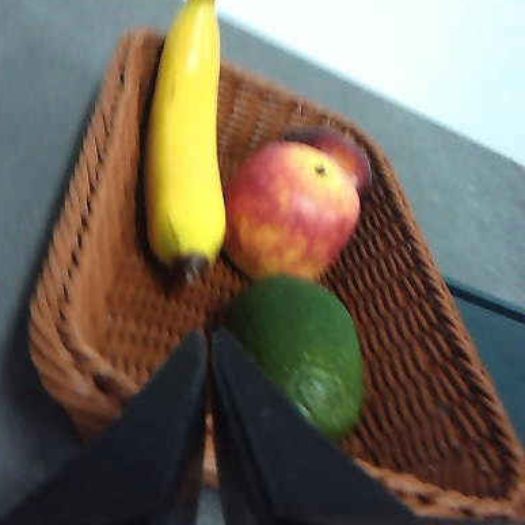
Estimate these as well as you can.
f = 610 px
Prompt: if the hand moves 160 millimeters straight ahead, does it still fall short of the brown wicker basket at (106, 323)
Return a boolean.
Response: False

Prompt: how far left or right do the fingers have to go to be in line with the yellow banana at (183, 133)
In millimeters, please.
Response: 15 millimeters to the left.

Prompt: Quick sanity check: is the red apple at (290, 209) closer than 400 millimeters to the end effector tips? Return a boolean.
Response: True

Prompt: Looking at the image, how far left or right of the fingertips is the dark green avocado at (304, 352), in millimeters?
Response: 34 millimeters to the right.

Prompt: How far must the arm move sideways so the gripper is aligned with the brown wicker basket at (106, 323), in millimeters?
Response: 44 millimeters to the left.

